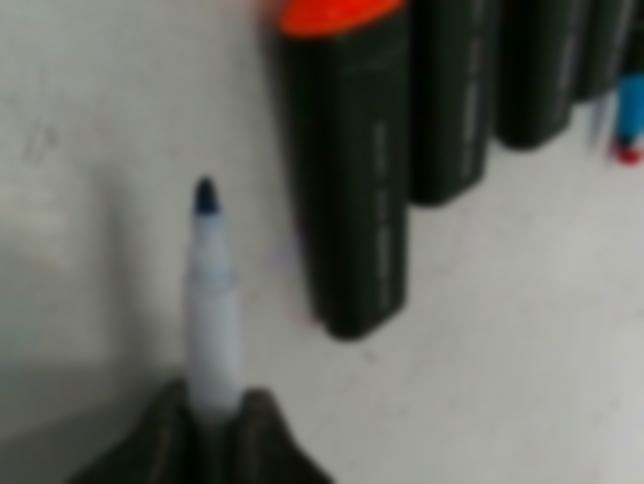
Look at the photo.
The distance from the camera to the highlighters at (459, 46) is 15.3 centimetres.
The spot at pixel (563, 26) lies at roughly 18.0 centimetres from the camera.
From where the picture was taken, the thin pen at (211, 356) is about 12.0 centimetres away.
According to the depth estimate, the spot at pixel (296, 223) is 15.5 centimetres from the camera.
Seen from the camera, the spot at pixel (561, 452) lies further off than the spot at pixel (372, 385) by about 13.2 centimetres.
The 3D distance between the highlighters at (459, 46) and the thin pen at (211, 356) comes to 8.2 centimetres.
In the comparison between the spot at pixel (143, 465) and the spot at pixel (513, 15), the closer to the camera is the spot at pixel (143, 465).
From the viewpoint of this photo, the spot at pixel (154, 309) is 13.5 centimetres away.
